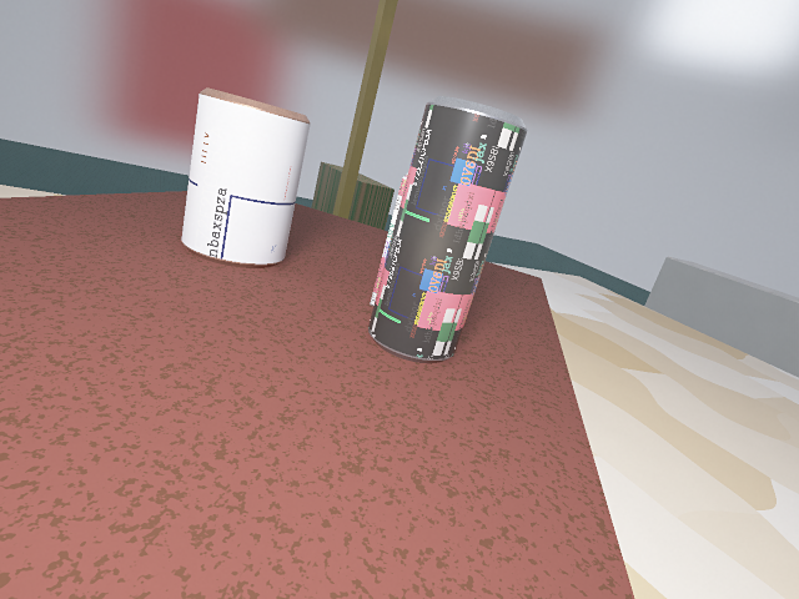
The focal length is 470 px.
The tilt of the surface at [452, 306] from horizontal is 90°.
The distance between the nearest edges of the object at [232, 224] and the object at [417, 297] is 102 mm.
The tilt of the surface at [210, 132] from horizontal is 90°.
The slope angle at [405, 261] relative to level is 90°.
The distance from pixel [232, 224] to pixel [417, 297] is 149 mm.
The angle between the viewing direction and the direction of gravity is 73°.
